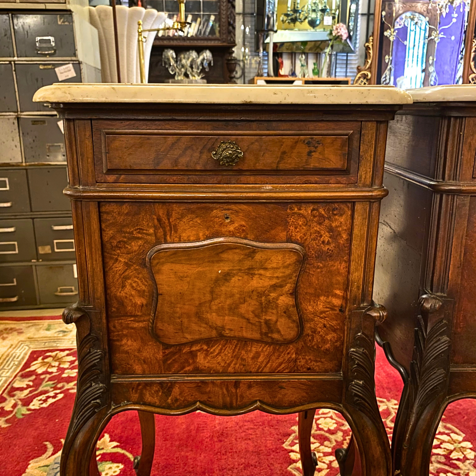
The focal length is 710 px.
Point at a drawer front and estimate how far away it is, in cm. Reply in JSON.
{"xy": [226, 151], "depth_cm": 85.2}
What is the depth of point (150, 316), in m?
0.898
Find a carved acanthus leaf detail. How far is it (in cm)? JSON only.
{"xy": [362, 376], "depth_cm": 91.3}
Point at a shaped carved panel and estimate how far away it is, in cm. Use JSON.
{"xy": [225, 291], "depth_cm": 89.1}
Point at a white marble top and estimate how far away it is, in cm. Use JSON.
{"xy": [224, 94], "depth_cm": 81.7}
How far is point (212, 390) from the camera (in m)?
0.927
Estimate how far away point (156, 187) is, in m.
0.860
